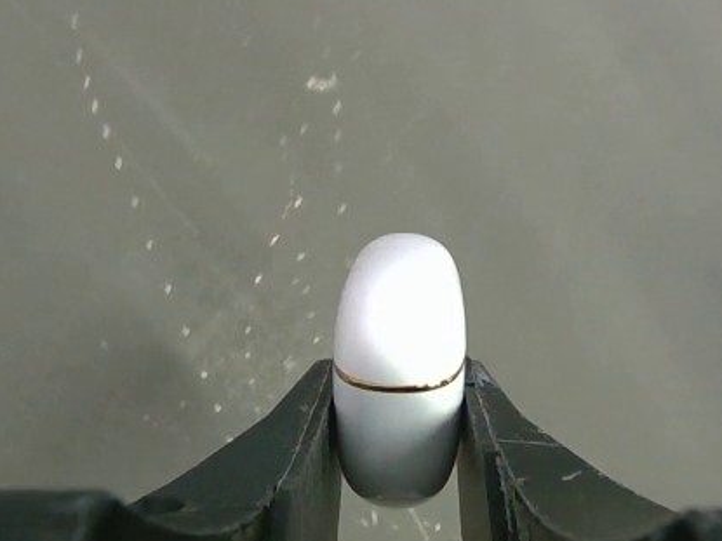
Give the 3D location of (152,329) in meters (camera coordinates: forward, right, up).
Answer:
(0.221, -0.067, -0.019)

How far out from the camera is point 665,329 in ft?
1.102

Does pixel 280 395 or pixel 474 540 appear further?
pixel 280 395

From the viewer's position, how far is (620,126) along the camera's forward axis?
0.348 metres

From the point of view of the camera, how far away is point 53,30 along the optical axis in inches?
8.85

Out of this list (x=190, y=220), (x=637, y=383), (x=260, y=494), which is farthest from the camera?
(x=637, y=383)

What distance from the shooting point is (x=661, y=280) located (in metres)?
0.342

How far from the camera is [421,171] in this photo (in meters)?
0.283

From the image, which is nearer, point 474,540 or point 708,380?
point 474,540

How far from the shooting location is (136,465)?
21.2cm

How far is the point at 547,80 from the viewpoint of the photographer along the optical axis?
32.8 cm

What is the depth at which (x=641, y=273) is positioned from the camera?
335mm

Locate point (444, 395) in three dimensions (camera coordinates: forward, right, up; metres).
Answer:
(0.113, 0.014, -0.021)

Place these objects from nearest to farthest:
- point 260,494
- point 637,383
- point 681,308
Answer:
point 260,494 < point 637,383 < point 681,308

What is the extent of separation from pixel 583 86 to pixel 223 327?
0.223 metres

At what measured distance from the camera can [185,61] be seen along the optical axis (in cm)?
24.4

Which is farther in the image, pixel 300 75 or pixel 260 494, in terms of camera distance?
pixel 300 75

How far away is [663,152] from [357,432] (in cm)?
31.0

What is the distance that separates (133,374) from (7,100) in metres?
0.093

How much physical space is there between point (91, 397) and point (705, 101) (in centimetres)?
36.1

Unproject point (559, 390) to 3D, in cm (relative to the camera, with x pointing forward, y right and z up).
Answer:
(29.6, 8.8, -5.3)

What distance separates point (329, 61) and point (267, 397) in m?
0.133

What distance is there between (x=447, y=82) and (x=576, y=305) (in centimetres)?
11.7
